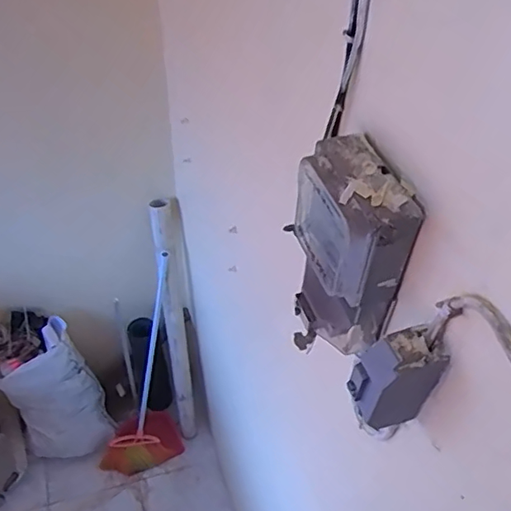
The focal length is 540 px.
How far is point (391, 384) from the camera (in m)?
0.518
